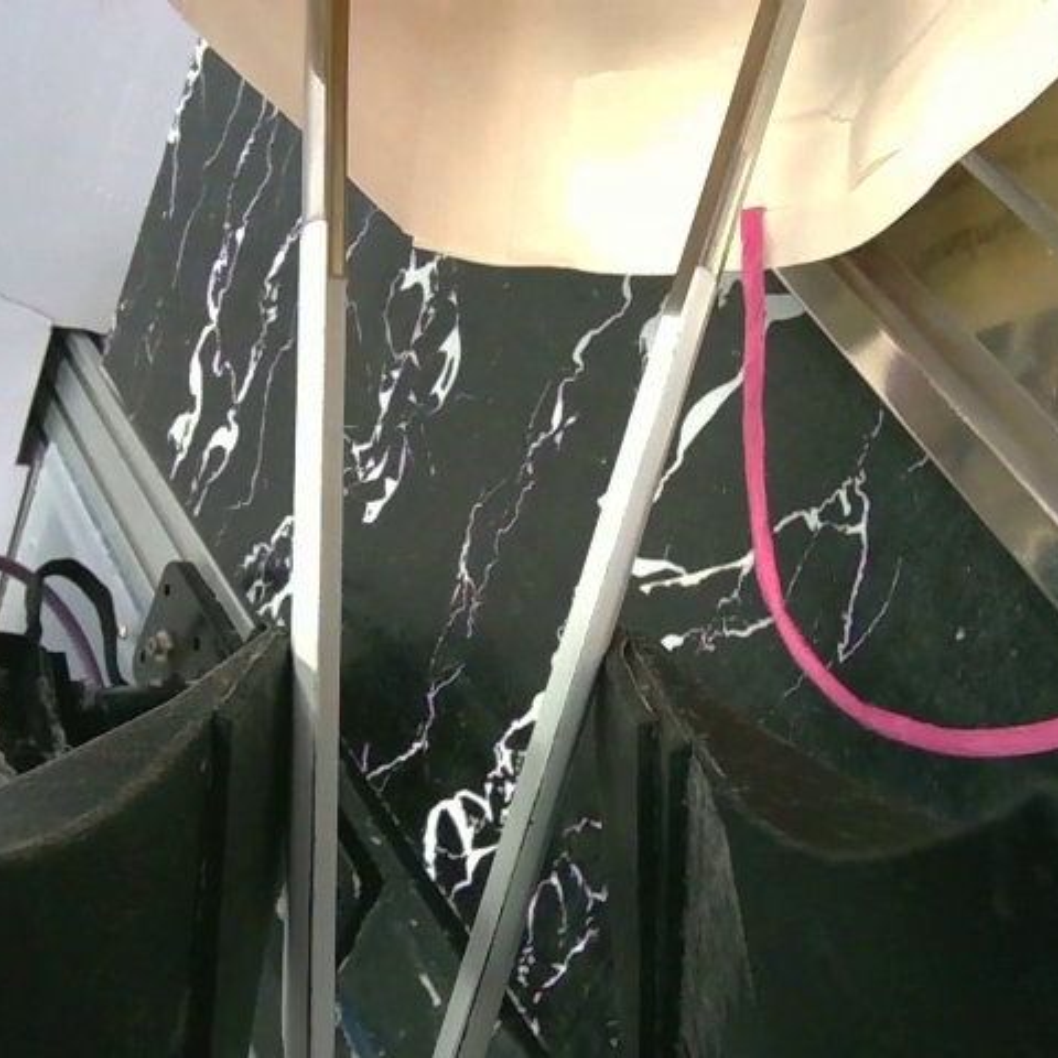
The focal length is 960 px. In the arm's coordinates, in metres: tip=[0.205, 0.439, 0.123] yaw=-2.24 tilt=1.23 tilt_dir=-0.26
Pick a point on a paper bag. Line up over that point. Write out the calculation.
Paper bag: pixel (538, 104)
Going straight down, the gripper lands at: (792, 662)
Offset right in the picture ≈ 0.002 m
Offset up in the picture ≈ 0.102 m
Picture right, in the arm's axes = (cos(yaw), sin(yaw)) = (cos(-2.24), sin(-2.24)) = (-0.620, -0.784)
Picture up, in the arm's axes = (-sin(yaw), cos(yaw)) = (0.784, -0.620)
Move = offset right × picture right + offset up × picture up = 0.002 × (-0.620, -0.784) + 0.102 × (0.784, -0.620) = (0.079, -0.065) m
Goal = tip + move = (0.205, 0.439) + (0.079, -0.065) = (0.284, 0.374) m
Distance to move = √(0.079² + (-0.065)²) = 0.102 m
Already lined up (within 0.02 m)? 0.102 ≥ 0.02, so no
